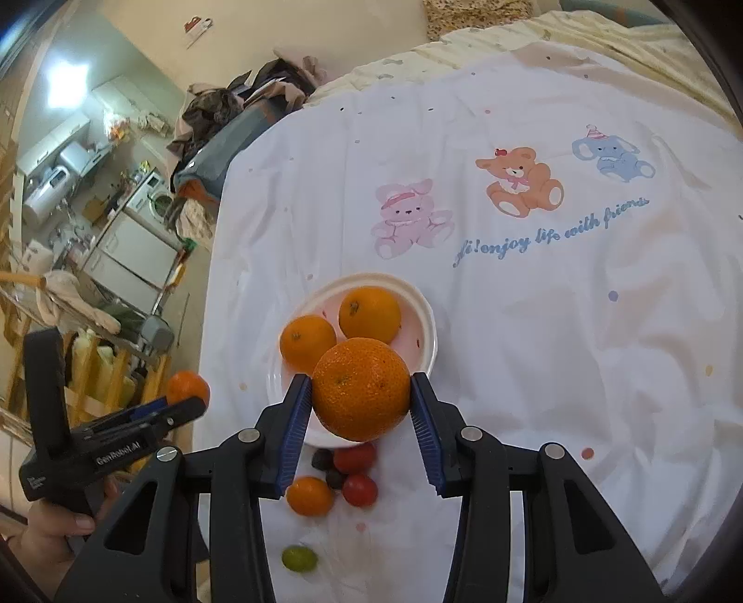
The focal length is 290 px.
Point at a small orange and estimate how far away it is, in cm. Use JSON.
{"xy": [308, 337], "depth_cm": 28.8}
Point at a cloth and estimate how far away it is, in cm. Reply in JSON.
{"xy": [589, 317], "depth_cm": 18.9}
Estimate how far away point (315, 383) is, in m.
0.12
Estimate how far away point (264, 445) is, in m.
0.08
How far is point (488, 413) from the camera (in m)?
0.20
